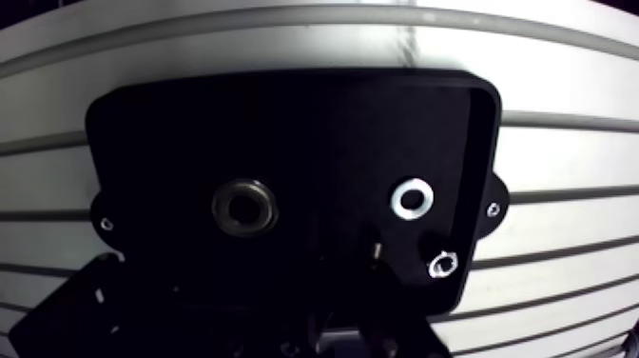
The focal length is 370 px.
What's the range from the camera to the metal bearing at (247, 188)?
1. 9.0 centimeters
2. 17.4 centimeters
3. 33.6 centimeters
2
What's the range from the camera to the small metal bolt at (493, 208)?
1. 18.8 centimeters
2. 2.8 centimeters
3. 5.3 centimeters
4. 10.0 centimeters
1
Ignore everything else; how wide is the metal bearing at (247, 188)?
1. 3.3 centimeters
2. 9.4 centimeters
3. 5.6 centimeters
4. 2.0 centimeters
1
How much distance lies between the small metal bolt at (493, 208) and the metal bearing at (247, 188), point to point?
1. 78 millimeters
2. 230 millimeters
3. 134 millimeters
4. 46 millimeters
3
